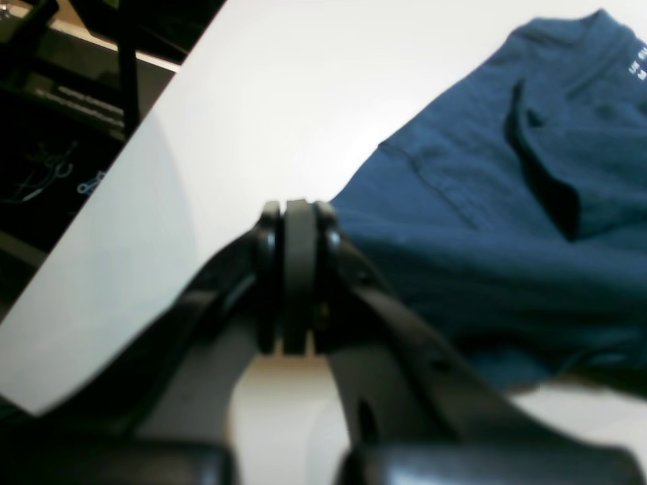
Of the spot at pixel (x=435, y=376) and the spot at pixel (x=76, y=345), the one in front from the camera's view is the spot at pixel (x=435, y=376).
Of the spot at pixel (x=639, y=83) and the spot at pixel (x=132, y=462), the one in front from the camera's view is the spot at pixel (x=132, y=462).
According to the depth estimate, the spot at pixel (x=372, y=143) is 238 millimeters from the camera.
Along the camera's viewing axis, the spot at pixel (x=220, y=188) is 224 millimeters out.
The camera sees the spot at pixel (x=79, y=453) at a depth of 36 millimeters.
